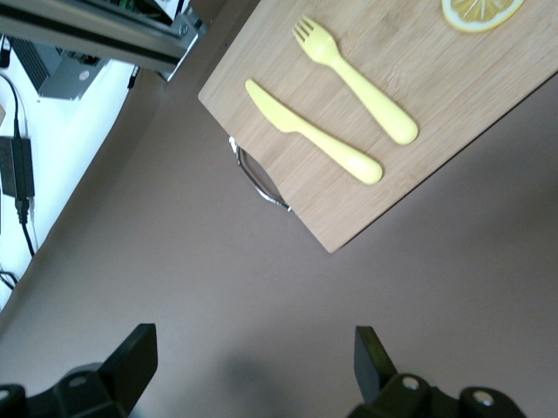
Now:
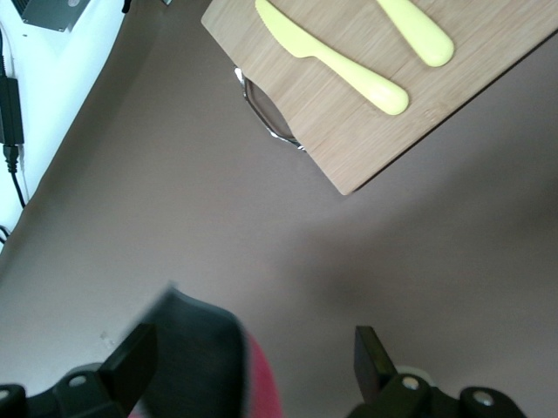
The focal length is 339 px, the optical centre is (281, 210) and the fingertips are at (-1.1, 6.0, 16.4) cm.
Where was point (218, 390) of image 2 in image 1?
out of view
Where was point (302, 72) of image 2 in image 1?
[289, 144]
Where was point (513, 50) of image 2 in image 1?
[468, 132]
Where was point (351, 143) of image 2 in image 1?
[335, 206]
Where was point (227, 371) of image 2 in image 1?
out of view
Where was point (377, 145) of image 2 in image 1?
[358, 209]
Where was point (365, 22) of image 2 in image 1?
[341, 103]
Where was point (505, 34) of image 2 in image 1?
[460, 119]
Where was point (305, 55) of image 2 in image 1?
[290, 130]
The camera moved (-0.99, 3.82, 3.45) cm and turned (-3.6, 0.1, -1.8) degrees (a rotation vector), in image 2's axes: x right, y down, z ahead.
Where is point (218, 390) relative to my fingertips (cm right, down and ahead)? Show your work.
In image 1: out of view, so can't triangulate
Estimated depth ≈ 17.1 cm
Right of the camera = (x − centre x) × depth / focal length = (218 − 281) × 17.1 / 339 = -3.2 cm
Down from the camera = (y − centre y) × depth / focal length = (390 − 210) × 17.1 / 339 = 9.1 cm
Offset = (right, down, depth) − fingertips = (-3.2, 9.1, 17.1) − (-1.1, 6.0, 16.4) = (-2.1, 3.1, 0.7) cm
If I closed now, would that point be between the fingertips? no
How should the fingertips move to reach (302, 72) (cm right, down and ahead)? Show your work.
In image 1: (289, 144)
Lens distortion: small
Without the rotation = (289, 144) rotated by (3.6, -0.1, 1.8) degrees = (291, 122)
Parallax in y = 122 − 72 = 50 px
Pixels from centre = 122 − 210 = -88 px
Depth = (focal length × move down − pixels from centre × move ahead) / parallax = (339 × 3.82 − (-88) × 3.45) / 50 = (1294.98 − (-303.6)) / 50 = 1598.58 / 50 = 32.0 cm
Right of the camera = (x − centre x) × depth / focal length = (302 − 281) × 32.0 / 339 = 2.0 cm
Down from the camera = (y − centre y) × depth / focal length = (72 − 210) × 32.0 / 339 = -13.0 cm
Offset = (right, down, depth) − fingertips = (2.0, -13.0, 32.0) − (-1.1, 6.0, 16.4) = (3.1, -19.0, 15.6) cm
If I closed now, would that point be between the fingertips? no
